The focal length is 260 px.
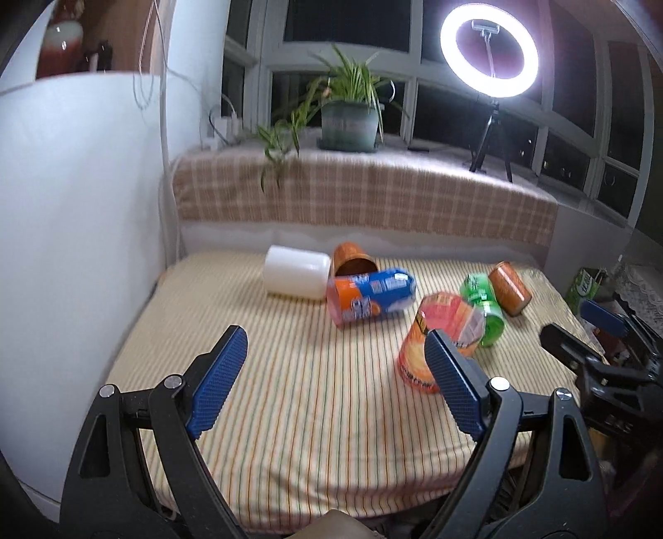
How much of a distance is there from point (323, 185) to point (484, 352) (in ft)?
1.28

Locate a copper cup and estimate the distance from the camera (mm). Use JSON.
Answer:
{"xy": [354, 259], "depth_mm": 388}

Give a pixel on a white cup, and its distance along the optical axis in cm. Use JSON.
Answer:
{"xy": [297, 271], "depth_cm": 36.5}

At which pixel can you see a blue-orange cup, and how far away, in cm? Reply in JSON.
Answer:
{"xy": [370, 295], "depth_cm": 33.2}

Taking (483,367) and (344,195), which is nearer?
(483,367)

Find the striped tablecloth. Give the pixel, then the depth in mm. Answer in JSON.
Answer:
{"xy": [290, 394], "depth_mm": 254}

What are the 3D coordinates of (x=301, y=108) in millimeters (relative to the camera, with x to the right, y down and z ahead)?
(-55, -268, 386)

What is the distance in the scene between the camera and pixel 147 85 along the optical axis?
11.11 inches

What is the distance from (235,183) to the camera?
1.458 feet

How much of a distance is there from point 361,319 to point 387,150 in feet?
1.49

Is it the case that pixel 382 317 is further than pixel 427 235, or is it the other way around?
pixel 427 235

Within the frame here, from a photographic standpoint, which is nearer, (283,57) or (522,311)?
(522,311)

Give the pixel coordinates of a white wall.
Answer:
(74, 207)

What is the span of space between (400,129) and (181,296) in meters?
1.14

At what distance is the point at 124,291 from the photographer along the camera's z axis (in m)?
0.33

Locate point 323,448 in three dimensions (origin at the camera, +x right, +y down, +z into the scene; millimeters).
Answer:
(-10, 182, 202)

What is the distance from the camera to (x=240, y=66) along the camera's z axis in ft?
2.59

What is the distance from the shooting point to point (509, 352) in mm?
304

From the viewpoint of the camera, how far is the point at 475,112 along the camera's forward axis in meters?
1.01

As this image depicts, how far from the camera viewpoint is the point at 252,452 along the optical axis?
188mm

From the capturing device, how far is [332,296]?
0.34 metres

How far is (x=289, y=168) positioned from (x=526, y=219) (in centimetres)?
55.1
